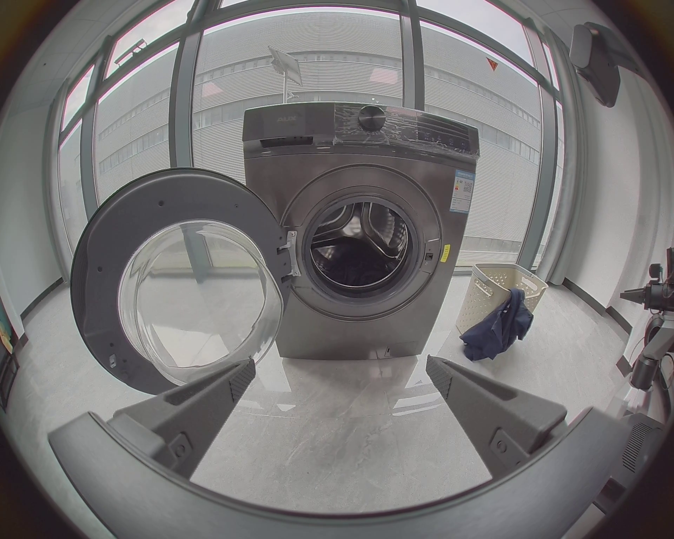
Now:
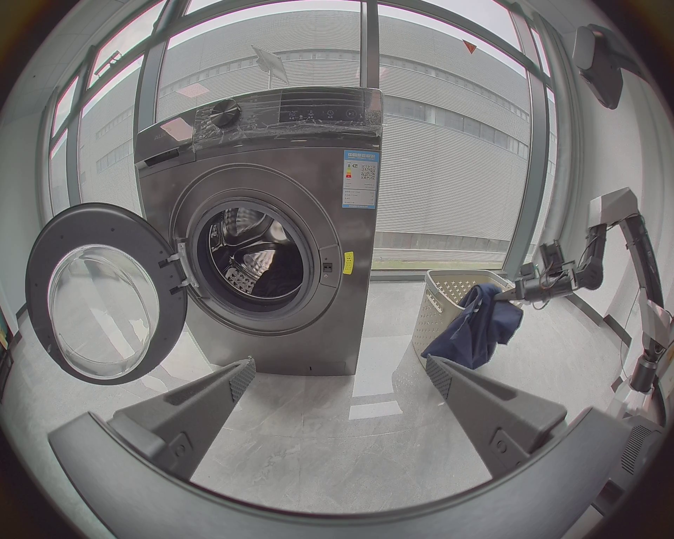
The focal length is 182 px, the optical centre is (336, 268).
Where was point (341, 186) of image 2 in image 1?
[451, 195]
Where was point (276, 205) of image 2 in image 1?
[399, 204]
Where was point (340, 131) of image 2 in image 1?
[456, 156]
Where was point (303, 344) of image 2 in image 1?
[390, 326]
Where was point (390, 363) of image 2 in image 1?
[444, 344]
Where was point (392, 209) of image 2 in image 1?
hidden
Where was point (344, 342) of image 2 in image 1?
[424, 322]
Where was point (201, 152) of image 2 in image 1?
[339, 146]
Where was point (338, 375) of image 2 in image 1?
[407, 355]
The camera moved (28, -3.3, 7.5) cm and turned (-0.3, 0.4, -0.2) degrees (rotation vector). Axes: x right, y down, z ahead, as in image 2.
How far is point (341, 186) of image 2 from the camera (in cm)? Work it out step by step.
Same point in image 1: (451, 195)
Lens distortion: too large to triangulate
Estimated depth ≈ 32.6 cm
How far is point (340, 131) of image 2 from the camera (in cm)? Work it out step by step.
Same point in image 1: (456, 156)
Lens distortion: too large to triangulate
Estimated depth ≈ 27.4 cm
